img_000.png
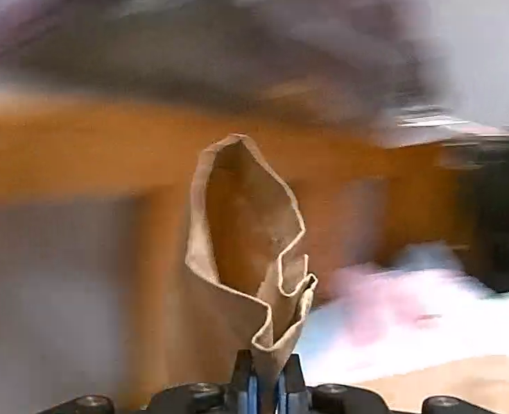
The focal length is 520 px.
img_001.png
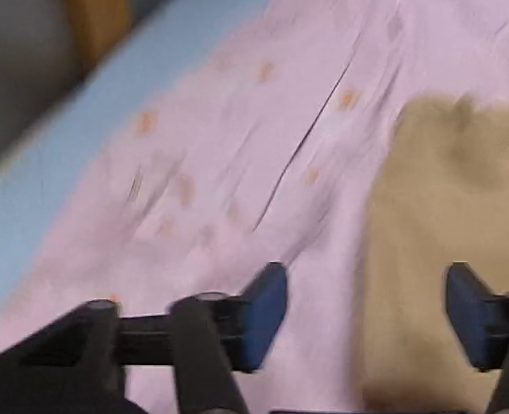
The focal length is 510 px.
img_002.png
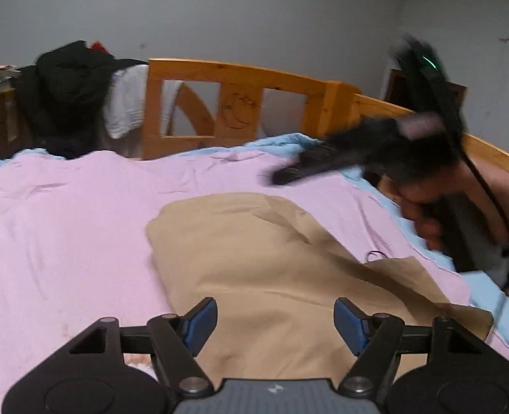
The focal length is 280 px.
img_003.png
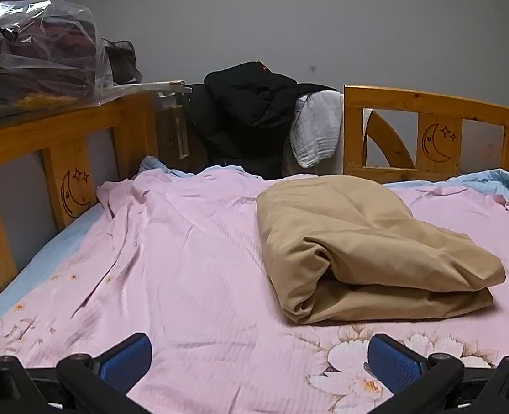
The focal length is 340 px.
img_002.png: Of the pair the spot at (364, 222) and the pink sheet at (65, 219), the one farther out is the spot at (364, 222).
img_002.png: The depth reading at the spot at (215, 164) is 0.63 m.
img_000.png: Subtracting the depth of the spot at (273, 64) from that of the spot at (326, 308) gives 0.16 m.
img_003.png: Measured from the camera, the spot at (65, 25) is 0.43 m away.
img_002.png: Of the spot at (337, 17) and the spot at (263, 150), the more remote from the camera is the spot at (337, 17).
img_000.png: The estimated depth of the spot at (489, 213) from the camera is 1.01 m.
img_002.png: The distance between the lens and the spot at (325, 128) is 0.81 m.
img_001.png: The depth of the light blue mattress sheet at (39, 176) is 0.29 m.
